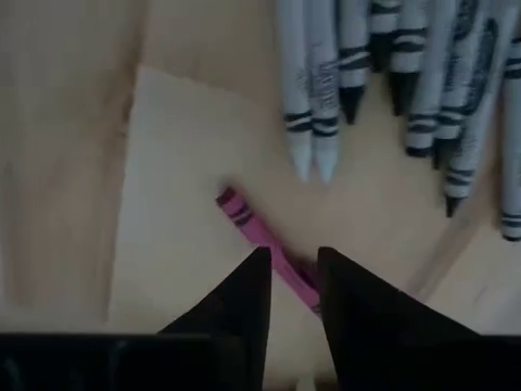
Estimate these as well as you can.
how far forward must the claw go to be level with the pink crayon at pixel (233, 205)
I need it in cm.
2.9 cm.
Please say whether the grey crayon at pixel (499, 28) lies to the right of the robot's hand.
Yes.
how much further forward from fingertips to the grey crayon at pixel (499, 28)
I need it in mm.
16 mm.
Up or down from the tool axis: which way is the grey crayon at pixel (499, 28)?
Up.
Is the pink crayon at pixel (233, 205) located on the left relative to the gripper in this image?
Yes.
